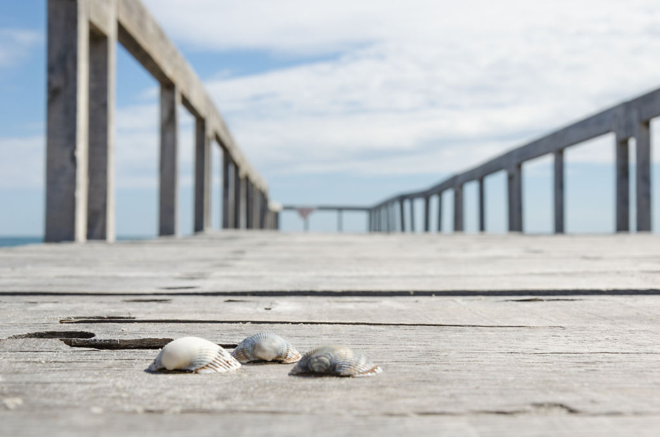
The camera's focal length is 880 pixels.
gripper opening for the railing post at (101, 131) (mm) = 91
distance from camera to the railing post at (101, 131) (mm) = 3371
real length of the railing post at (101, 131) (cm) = 90.0
